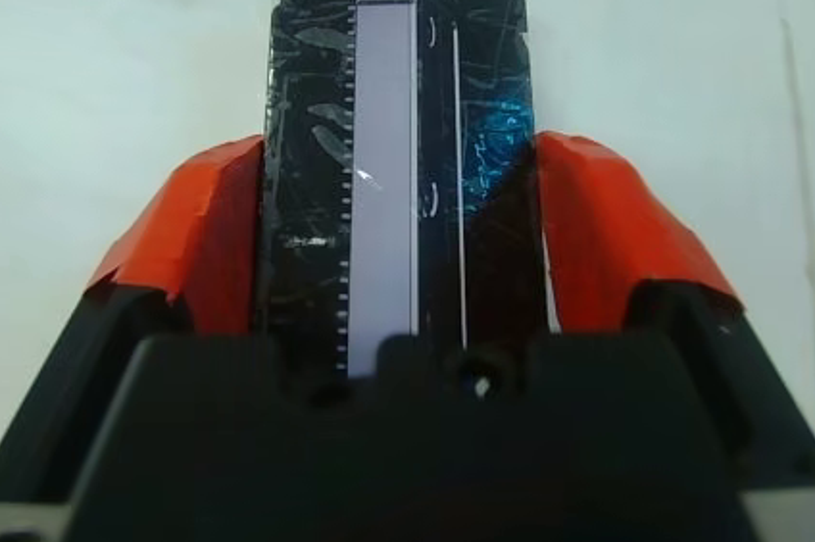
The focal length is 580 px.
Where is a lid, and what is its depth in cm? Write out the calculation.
Location: (393, 31)
Edges: (265, 149), (532, 157)
Size in pixels = √((532 − 265)² + (157 − 149)²) = 267 px
Actual size ≈ 5.4 cm
Depth = focal length × actual size ÷ size in pixels = 580 × 5.4 ÷ 267 = 11.7 cm
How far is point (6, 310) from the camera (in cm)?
12.1
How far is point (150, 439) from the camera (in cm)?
5.2
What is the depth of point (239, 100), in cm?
14.4
